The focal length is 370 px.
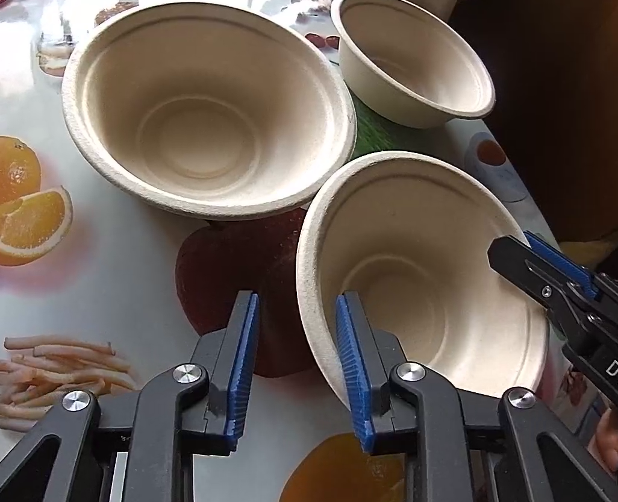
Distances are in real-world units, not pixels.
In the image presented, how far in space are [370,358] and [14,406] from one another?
134 mm

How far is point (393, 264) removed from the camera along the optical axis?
0.627ft

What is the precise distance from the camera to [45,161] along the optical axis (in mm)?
141

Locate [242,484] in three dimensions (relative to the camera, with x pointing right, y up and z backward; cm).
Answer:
(-2.6, -9.6, -12.8)

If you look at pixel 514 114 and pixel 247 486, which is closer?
pixel 247 486

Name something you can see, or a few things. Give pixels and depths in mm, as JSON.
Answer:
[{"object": "smaller bowl", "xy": [411, 62], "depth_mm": 268}, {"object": "wide bowl", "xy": [206, 111], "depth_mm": 188}]

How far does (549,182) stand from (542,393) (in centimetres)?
76.8

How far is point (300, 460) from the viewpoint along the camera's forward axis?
141 millimetres

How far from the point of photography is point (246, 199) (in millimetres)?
174

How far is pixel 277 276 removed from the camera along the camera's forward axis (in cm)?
17.1

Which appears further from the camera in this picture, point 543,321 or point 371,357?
point 543,321

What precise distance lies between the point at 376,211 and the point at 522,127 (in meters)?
0.855

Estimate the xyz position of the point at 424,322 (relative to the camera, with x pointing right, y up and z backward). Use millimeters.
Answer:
(61, -38, -187)

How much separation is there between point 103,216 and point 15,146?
0.212 feet

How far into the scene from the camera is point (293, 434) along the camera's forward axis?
14.5cm

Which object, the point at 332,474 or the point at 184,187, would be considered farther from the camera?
the point at 184,187

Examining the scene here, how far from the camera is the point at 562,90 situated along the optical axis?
676 mm

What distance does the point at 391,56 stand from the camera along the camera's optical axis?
26.6 centimetres
